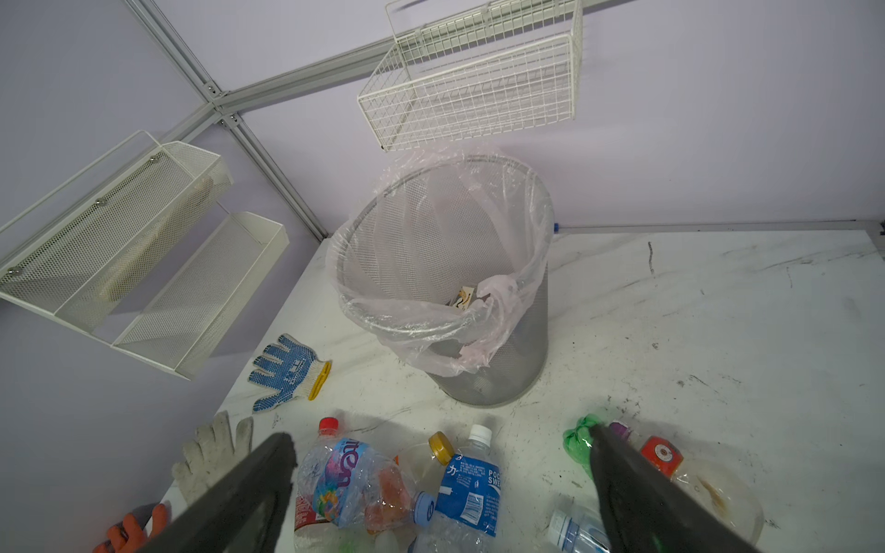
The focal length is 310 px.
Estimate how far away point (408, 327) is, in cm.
28.6
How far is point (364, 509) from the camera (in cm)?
41.3
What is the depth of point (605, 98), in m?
0.479
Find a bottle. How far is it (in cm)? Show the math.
Position in the image: (465, 517)
Endpoints: (440, 485), (497, 510)
Apparent span = √((497 - 440)² + (510 - 485)²) = 62 px
Physical span ≈ 7.7 cm
Distance = focal length · physical span / apparent span = 310 · 7.7 / 62 = 38.5 cm
